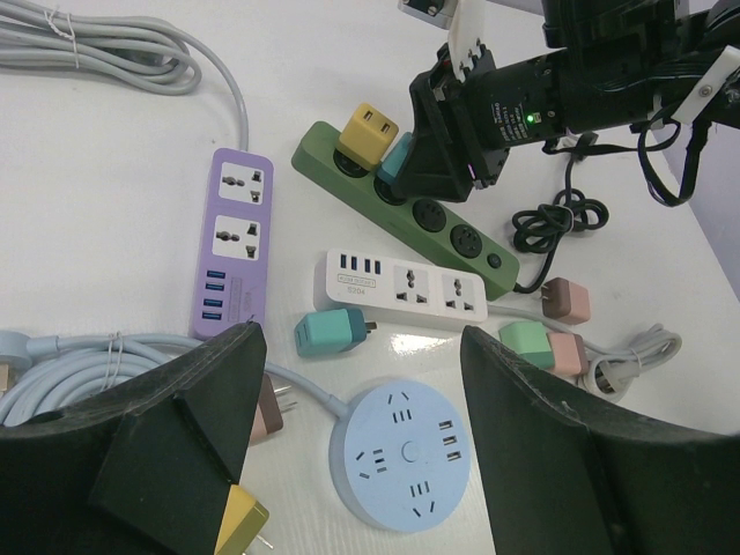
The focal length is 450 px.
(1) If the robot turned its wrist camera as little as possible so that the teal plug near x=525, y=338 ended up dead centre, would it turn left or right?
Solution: Right.
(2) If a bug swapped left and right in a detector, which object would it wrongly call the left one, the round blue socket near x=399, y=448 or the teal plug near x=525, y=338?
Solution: The teal plug.
